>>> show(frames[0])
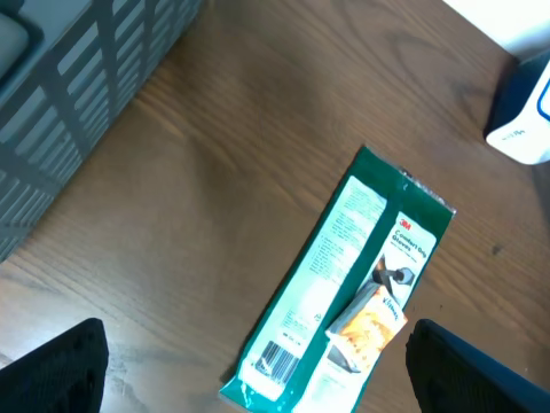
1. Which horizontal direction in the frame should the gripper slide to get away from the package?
Left
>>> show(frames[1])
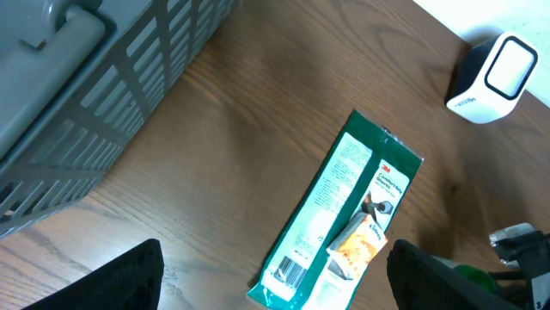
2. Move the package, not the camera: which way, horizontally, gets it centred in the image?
Left
